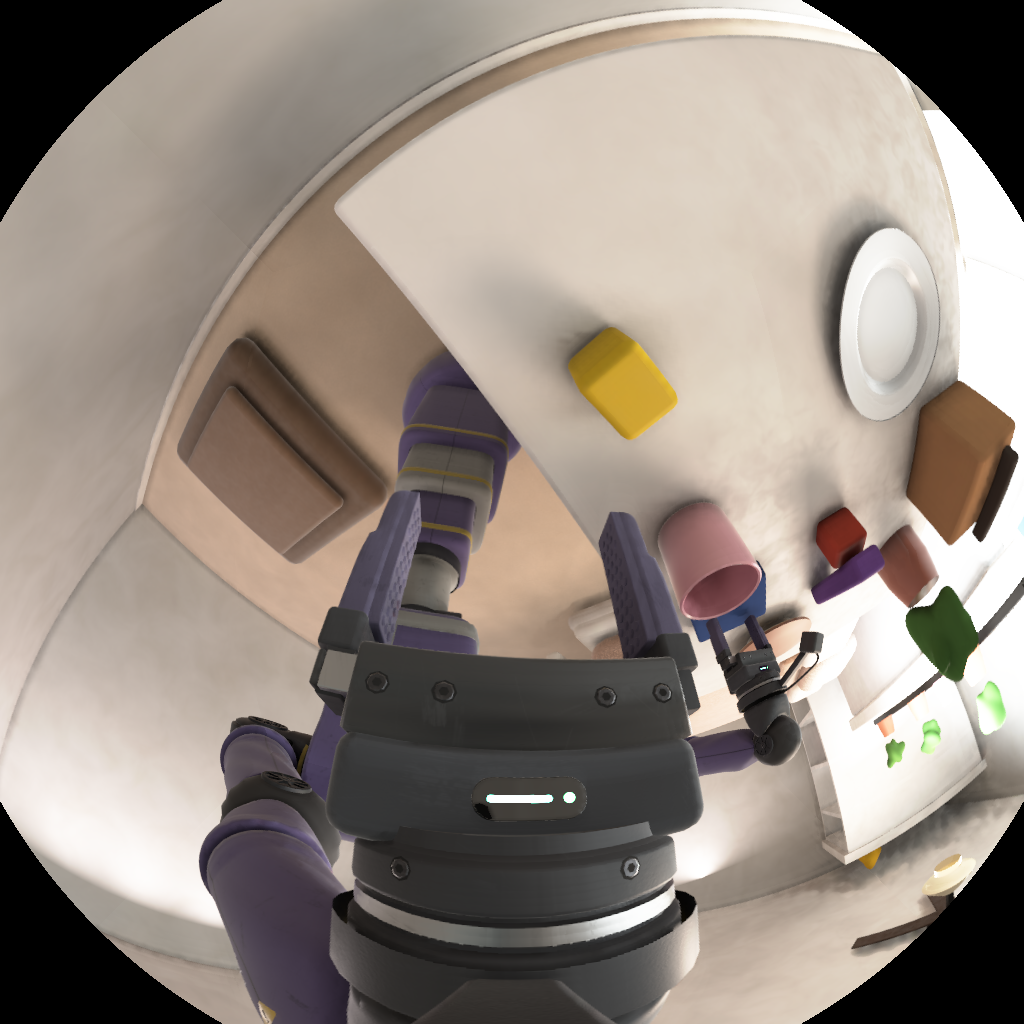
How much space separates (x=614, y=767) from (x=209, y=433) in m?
1.64

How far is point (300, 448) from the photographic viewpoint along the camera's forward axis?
1185mm

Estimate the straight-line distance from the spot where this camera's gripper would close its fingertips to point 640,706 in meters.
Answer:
0.08

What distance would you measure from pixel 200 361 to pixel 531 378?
1675 millimetres

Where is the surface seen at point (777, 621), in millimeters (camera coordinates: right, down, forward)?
(487, 201, 502)

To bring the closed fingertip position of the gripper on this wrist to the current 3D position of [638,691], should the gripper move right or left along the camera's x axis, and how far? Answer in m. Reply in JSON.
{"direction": "right", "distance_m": 0.025}

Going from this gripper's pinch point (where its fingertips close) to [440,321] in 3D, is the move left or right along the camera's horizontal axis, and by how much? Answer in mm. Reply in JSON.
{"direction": "left", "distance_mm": 54}

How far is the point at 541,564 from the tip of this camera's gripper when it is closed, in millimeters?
1679

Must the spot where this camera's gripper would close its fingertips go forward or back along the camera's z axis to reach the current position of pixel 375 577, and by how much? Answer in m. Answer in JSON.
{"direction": "back", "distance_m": 0.041}

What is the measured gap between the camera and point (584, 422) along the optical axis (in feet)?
0.94

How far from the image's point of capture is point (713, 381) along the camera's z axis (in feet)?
0.84

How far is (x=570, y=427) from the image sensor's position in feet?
0.95

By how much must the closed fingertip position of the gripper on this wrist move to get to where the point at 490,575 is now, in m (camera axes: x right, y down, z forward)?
(-0.114, 0.331, 1.708)

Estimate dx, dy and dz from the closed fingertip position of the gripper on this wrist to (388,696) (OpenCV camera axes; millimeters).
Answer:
(-24, 32, -74)

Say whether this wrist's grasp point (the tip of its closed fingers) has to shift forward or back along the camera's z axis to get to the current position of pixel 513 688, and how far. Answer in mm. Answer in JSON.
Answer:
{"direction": "back", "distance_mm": 68}

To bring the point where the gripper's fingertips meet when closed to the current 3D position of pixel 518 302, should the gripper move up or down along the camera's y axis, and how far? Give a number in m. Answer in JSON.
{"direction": "up", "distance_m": 0.153}

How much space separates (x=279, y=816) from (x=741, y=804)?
16.843 ft

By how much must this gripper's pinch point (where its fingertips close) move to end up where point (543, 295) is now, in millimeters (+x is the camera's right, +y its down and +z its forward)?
(22, -157, 90)

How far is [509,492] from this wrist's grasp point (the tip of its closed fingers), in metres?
1.37

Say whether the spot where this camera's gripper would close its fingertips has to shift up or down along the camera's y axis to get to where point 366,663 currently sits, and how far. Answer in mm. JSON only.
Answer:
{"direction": "down", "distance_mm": 27}
